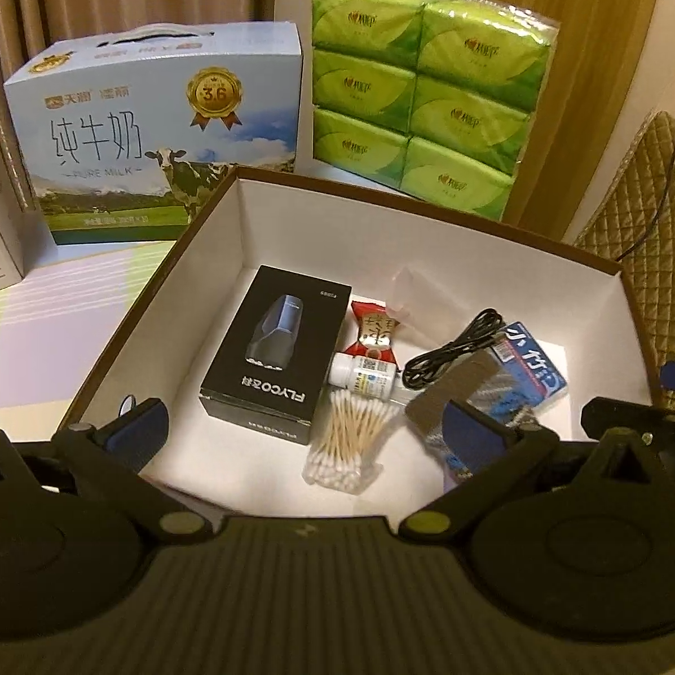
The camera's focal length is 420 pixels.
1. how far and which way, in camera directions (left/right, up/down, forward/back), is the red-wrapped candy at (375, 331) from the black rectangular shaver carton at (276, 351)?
Right: 77 mm, then up: 11 mm, then forward: 39 mm.
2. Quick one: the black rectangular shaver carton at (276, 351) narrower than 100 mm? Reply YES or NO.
YES.
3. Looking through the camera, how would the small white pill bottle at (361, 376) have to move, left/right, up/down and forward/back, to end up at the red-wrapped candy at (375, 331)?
Right: 15 mm, then up: 30 mm, then forward: 36 mm.
